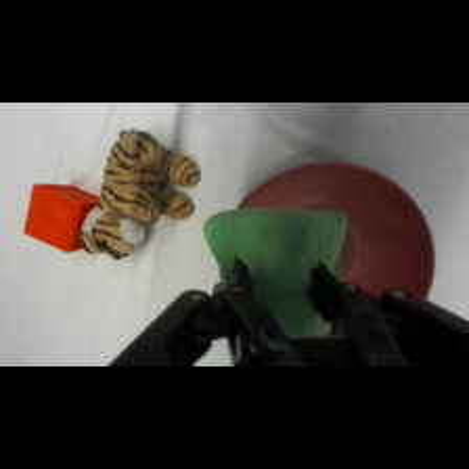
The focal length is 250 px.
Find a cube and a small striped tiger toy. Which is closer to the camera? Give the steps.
Cube: pixel (57, 214), depth ≈ 26.4 cm
Small striped tiger toy: pixel (135, 193), depth ≈ 23.3 cm
Compare the depths: 23.3 < 26.4
Closer: small striped tiger toy
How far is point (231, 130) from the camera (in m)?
0.27
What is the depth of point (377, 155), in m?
0.25
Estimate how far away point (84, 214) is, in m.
0.27
